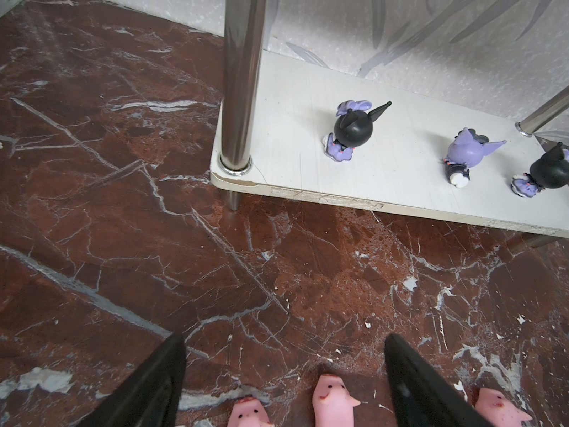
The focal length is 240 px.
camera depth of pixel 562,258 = 37 cm
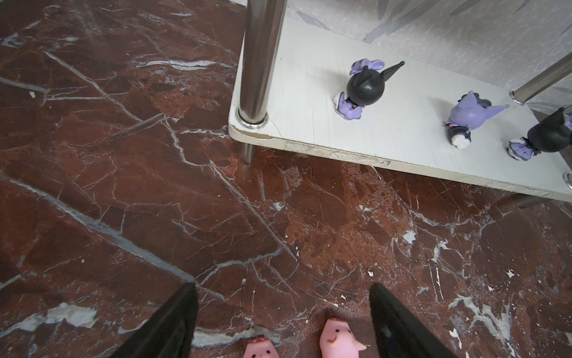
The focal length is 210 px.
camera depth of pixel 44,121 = 21 cm
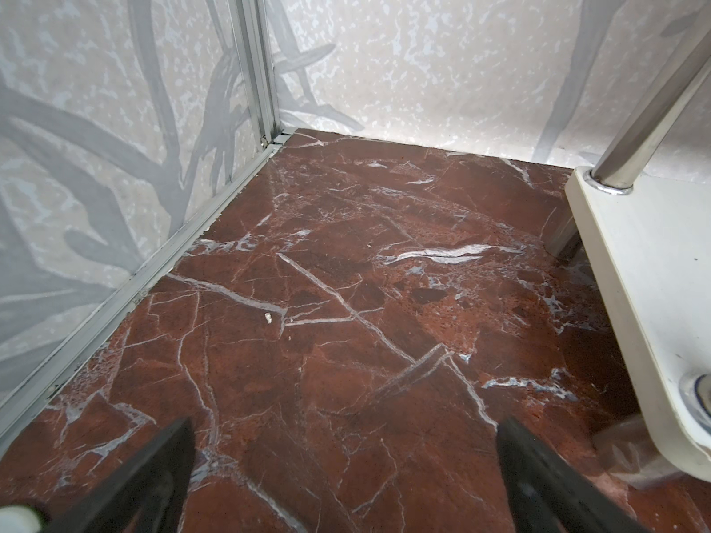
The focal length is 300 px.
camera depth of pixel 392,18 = 35 cm
